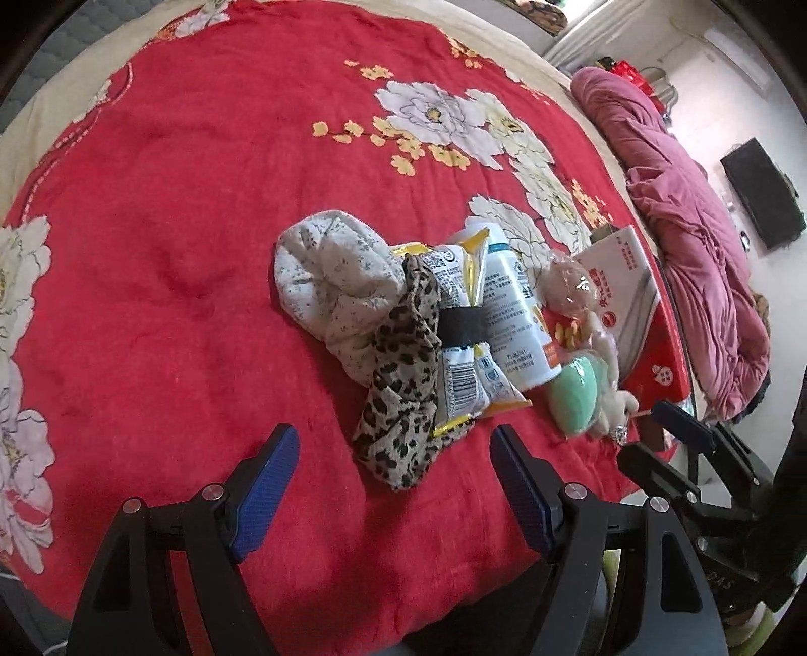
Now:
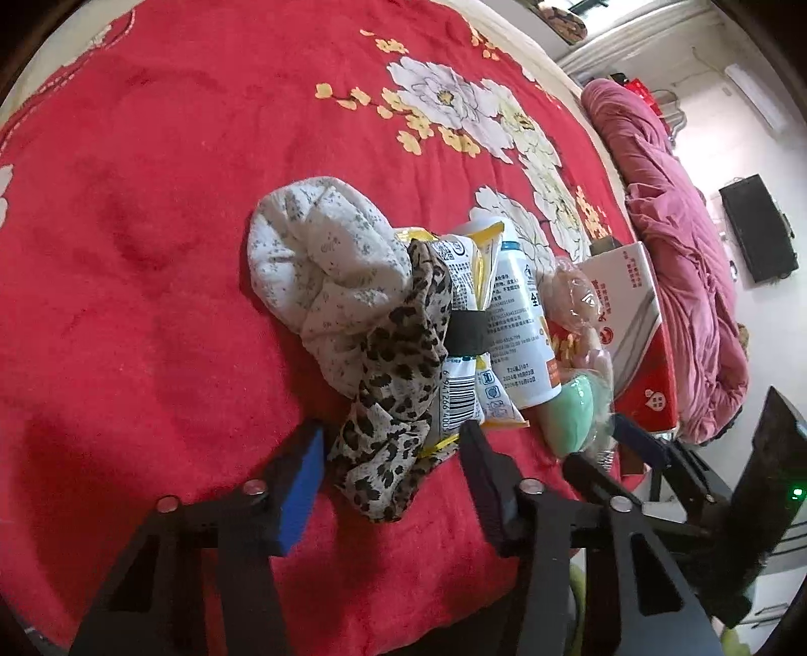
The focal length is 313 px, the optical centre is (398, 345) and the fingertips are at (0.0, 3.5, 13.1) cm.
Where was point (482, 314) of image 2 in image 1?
[476, 309]
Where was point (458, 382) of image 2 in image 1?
[459, 368]
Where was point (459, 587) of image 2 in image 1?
[479, 560]
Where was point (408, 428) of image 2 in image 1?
[416, 407]
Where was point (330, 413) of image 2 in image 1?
[352, 400]
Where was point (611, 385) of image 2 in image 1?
[613, 364]
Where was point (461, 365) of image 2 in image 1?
[460, 353]
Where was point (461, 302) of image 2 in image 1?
[454, 300]
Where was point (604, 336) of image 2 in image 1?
[608, 319]
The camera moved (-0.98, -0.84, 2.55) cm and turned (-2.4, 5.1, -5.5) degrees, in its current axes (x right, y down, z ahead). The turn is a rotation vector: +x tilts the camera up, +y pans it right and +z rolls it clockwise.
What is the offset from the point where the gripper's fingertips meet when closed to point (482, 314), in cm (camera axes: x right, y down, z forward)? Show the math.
In image 1: (476, 309)
Lens distortion: small
With the camera's turn undone = (476, 309) rotated by (2.4, -5.1, 5.5) degrees = (451, 303)
Disparity in x = 451 - 482 = -31 px
Pixels from centre = 451 - 398 = 53 px
Depth = (focal length × move right - pixels from centre × move ahead) / disparity = (313 × (-0.98) - 53 × 2.55) / (-31) = (-306.74 - 135.15) / (-31) = -441.89 / (-31) = 14.3 cm
Right of the camera ≈ 4.0 cm
Down from the camera ≈ -1.4 cm
Offset = (right, down, depth) - fingertips = (4.0, -1.4, 14.3) - (0.0, 3.5, 13.1) = (4.0, -4.9, 1.2) cm
Between the fingers? no
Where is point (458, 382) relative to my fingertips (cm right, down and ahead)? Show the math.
In image 1: (459, 368)
Lens distortion: small
With the camera's turn undone = (459, 368) rotated by (2.4, -5.1, 5.5) degrees = (429, 359)
Disparity in x = 429 - 458 = -29 px
Pixels from centre = 429 - 398 = 31 px
Depth = (focal length × move right - pixels from centre × move ahead) / disparity = (313 × (-0.98) - 31 × 2.55) / (-29) = (-306.74 - 79.05) / (-29) = -385.79 / (-29) = 13.3 cm
Right of the camera = (x - centre x) × depth / focal length = (458 - 398) × 13.3 / 313 = 2.5 cm
Down from the camera = (y - centre y) × depth / focal length = (382 - 345) × 13.3 / 313 = 1.6 cm
Offset = (right, down, depth) - fingertips = (2.5, 1.6, 13.3) - (0.0, 3.5, 13.1) = (2.5, -1.9, 0.2) cm
Between the fingers? maybe
